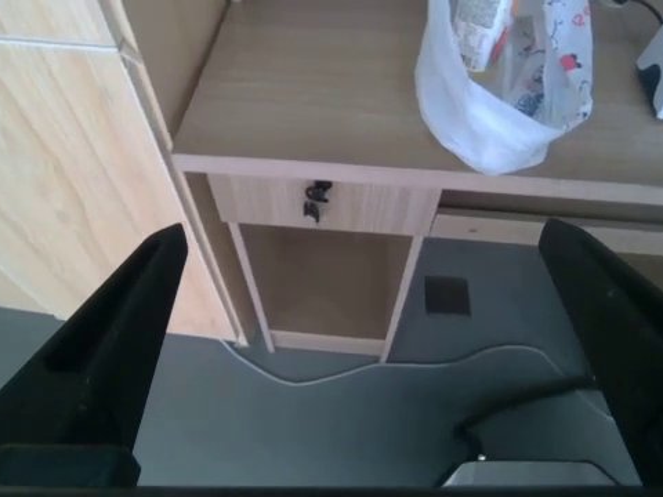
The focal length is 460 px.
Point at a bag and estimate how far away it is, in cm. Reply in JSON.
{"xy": [499, 130], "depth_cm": 45.1}
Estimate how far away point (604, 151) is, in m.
0.535
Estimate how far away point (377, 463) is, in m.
1.023
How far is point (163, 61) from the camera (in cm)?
54.3
